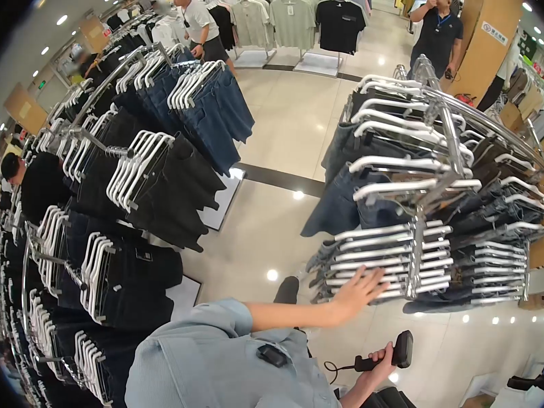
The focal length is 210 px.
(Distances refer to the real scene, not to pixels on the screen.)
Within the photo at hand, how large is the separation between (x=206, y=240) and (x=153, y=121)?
1.09 meters

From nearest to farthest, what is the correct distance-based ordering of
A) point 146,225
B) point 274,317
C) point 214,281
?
point 274,317 < point 146,225 < point 214,281

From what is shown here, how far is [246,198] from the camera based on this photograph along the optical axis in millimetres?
1912

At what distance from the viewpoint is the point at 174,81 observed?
0.88m

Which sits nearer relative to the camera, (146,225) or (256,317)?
(256,317)

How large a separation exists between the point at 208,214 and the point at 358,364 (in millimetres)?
1539

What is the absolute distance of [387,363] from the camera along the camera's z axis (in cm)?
31.3

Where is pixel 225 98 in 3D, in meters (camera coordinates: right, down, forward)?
(-0.273, -0.607, 1.077)

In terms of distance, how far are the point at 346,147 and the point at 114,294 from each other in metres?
1.04

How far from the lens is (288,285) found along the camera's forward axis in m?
1.28

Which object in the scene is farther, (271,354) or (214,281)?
(214,281)

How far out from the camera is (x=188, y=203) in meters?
1.00

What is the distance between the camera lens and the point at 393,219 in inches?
21.42

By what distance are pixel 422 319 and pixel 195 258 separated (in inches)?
76.39

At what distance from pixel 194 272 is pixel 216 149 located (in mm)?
1046

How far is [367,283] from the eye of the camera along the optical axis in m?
0.43

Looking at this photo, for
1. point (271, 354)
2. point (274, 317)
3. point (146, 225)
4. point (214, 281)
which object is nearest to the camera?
point (271, 354)

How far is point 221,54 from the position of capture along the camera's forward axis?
197.3 centimetres

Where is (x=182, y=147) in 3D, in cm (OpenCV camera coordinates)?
(-41.1, -26.0, 87.1)

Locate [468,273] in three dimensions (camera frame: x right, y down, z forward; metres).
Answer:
(0.669, 0.231, 0.450)

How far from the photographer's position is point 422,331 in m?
1.07

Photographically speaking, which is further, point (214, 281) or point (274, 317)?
point (214, 281)

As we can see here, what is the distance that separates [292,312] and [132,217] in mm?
728
